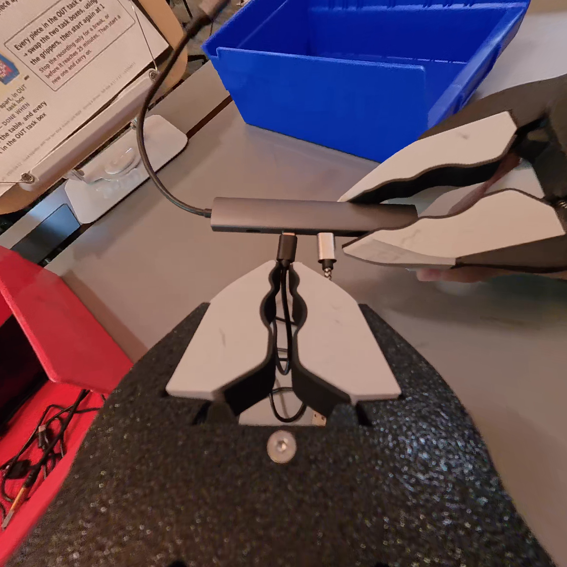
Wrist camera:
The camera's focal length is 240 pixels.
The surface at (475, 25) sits 273 millimetres from the camera.
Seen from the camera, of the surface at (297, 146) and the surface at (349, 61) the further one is the surface at (297, 146).
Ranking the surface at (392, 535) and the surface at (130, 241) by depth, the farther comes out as the surface at (130, 241).
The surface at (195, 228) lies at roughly 319 millimetres from the camera.
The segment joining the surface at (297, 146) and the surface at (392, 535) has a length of 370 millimetres.
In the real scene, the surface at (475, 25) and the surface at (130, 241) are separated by 505 millimetres, point to point.
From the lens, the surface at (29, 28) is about 244 millimetres away.
